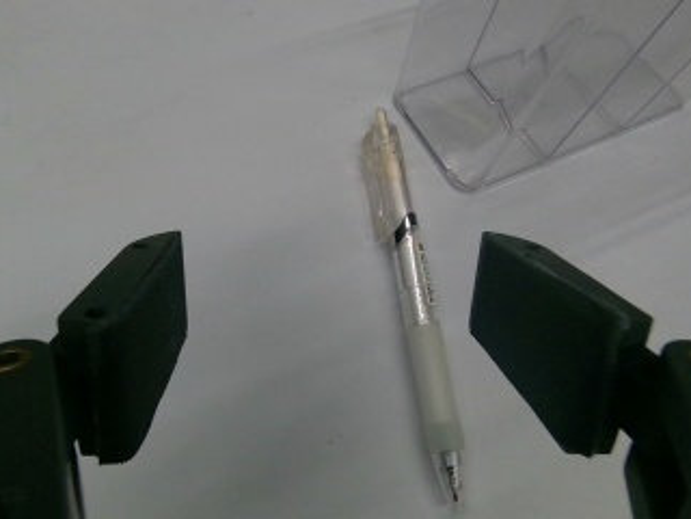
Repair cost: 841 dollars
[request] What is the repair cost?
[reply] 841 dollars
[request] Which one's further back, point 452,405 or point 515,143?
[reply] point 515,143
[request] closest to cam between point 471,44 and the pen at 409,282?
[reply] the pen at 409,282
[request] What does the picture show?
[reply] A pen and a clear plastic holder sit on a white surface, with two dark gripper fingers in the foreground.
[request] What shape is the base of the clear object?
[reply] It is roughly rectangular with rounded corners.
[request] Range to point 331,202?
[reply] roughly 0.188 metres
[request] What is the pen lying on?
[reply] The pen is lying on a white surface.
